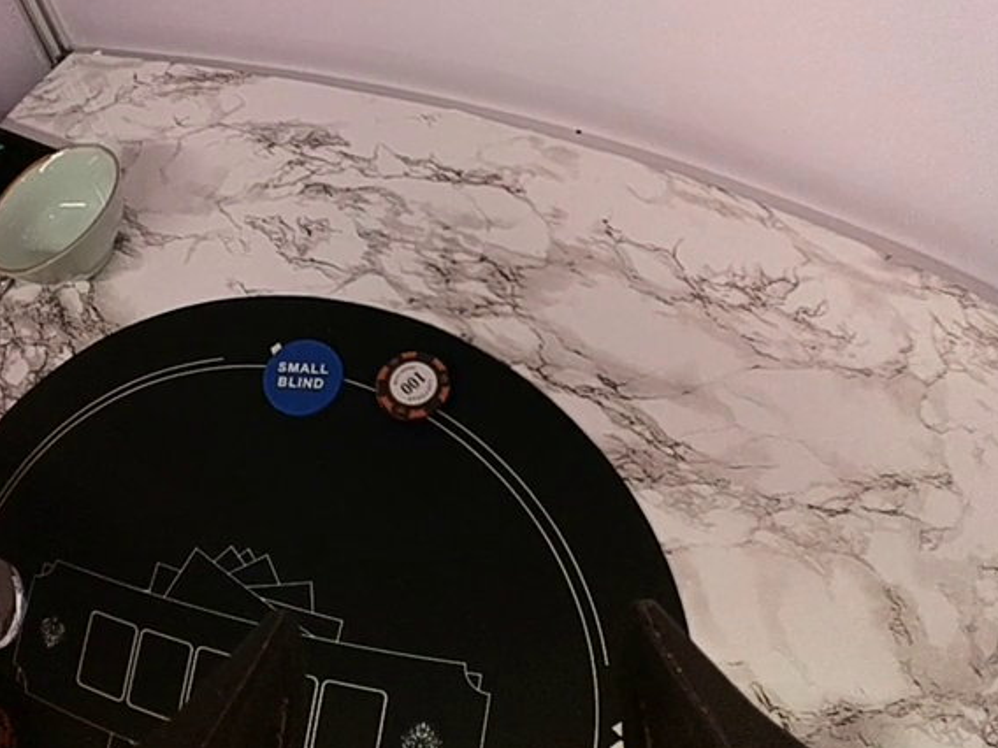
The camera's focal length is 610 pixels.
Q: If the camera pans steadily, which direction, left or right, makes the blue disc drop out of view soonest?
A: Right
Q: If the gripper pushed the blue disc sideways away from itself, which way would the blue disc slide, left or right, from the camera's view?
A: Left
